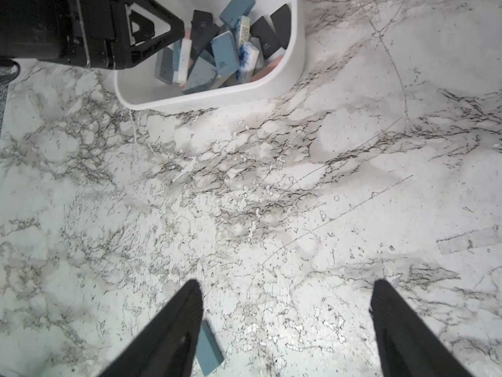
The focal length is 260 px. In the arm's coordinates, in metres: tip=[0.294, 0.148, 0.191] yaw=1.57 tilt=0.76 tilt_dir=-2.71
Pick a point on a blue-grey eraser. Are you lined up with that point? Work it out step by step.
Blue-grey eraser: at (208, 353)
Where the gripper would land if it went straight down: (355, 242)
Gap right in the picture ≈ -0.165 m
Gap up in the picture ≈ -0.117 m
Picture right, in the arm's axes = (cos(yaw), sin(yaw)) = (cos(1.57), sin(1.57)) = (0.001, 1.000)
Picture up, in the arm's axes = (-sin(yaw), cos(yaw)) = (-1.000, 0.001)
Move = gap right × picture right + gap up × picture up = -0.165 × (0.001, 1.000) + (-0.117) × (-1.000, 0.001) = (0.117, -0.165) m
Goal = tip + move = (0.294, 0.148) + (0.117, -0.165) = (0.411, -0.017) m
Length of the move = √(0.117² + (-0.165)²) = 0.202 m
Lined up (within 0.02 m)? 0.202 ≥ 0.02, so no
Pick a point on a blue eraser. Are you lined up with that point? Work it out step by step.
Blue eraser: at (239, 7)
Where the gripper would land if it went straight down: (355, 242)
Gap right in the picture ≈ -0.130 m
Gap up in the picture ≈ 0.266 m
Picture right, in the arm's axes = (cos(yaw), sin(yaw)) = (cos(1.57), sin(1.57)) = (0.001, 1.000)
Picture up, in the arm's axes = (-sin(yaw), cos(yaw)) = (-1.000, 0.001)
Move = gap right × picture right + gap up × picture up = -0.130 × (0.001, 1.000) + 0.266 × (-1.000, 0.001) = (-0.266, -0.130) m
Goal = tip + move = (0.294, 0.148) + (-0.266, -0.130) = (0.028, 0.018) m
Length of the move = √((-0.266)² + (-0.130)²) = 0.296 m
Lined up (within 0.02 m)? 0.296 ≥ 0.02, so no
